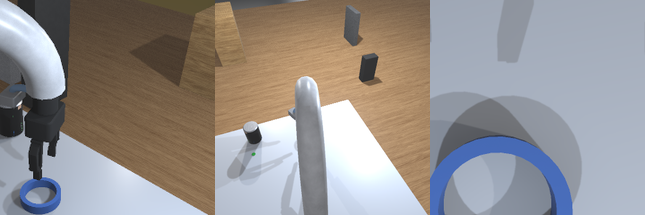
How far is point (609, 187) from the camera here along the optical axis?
0.265 metres

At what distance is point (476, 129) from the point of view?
256mm

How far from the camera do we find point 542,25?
0.264 metres

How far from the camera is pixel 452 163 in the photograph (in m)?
0.230

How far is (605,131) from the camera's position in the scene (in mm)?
266

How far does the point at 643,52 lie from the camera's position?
271 mm

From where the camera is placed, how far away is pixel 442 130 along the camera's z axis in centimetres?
25.4
